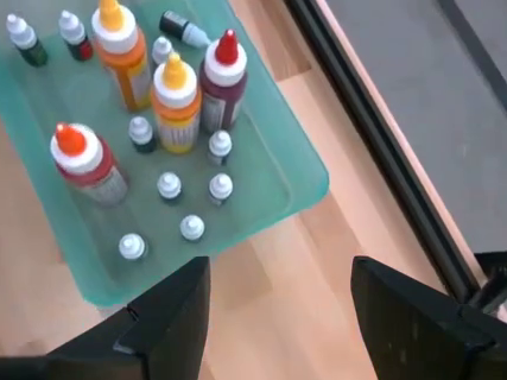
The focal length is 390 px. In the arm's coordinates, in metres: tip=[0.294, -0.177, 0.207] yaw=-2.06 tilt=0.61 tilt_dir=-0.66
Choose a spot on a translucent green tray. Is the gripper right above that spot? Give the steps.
Translucent green tray: pixel (61, 93)
Where the gripper would land: (236, 298)
Offset right in the image ≈ -0.155 m
Offset up in the image ≈ 0.171 m
Image right, in the arm's axes = (cos(yaw), sin(yaw)) = (cos(-2.06), sin(-2.06)) = (-0.470, -0.883)
Image up, in the arm's axes = (-sin(yaw), cos(yaw)) = (0.883, -0.470)
Move = offset right * image right + offset up * image up = -0.155 * (-0.470, -0.883) + 0.171 * (0.883, -0.470) = (0.224, 0.056) m
Goal = tip + move = (0.294, -0.177) + (0.224, 0.056) = (0.518, -0.121) m
Length of the move = sqrt(0.224^2 + 0.056^2) = 0.231 m
Lined up (within 0.02 m)? 0.231 >= 0.02, so no
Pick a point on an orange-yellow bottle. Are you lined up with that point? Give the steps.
Orange-yellow bottle: pixel (121, 45)
Where the gripper would land: (236, 298)
Offset right in the image ≈ -0.085 m
Offset up in the image ≈ 0.159 m
Image right, in the arm's axes = (cos(yaw), sin(yaw)) = (cos(-2.06), sin(-2.06)) = (-0.470, -0.883)
Image up, in the arm's axes = (-sin(yaw), cos(yaw)) = (0.883, -0.470)
Move = offset right * image right + offset up * image up = -0.085 * (-0.470, -0.883) + 0.159 * (0.883, -0.470) = (0.180, 0.000) m
Goal = tip + move = (0.294, -0.177) + (0.180, 0.000) = (0.474, -0.177) m
Length of the move = sqrt(0.180^2 + 0.000^2) = 0.180 m
Lined up (within 0.02 m)? 0.180 >= 0.02, so no
